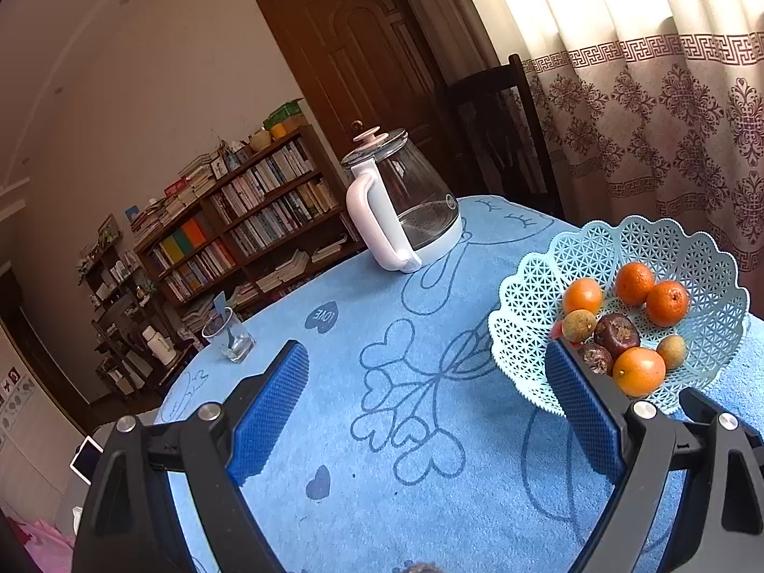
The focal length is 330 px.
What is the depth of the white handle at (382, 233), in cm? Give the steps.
Actual size: about 13.3 cm
Endpoints: (355, 180), (401, 270)
Size in pixels = sqrt((401 - 355)^2 + (270 - 180)^2) = 101 px
Distance = focal length * actual size / size in pixels = 330 * 13.3 / 101 = 43.5 cm
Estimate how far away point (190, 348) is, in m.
1.644
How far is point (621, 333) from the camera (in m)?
0.217
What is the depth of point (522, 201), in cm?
133.7
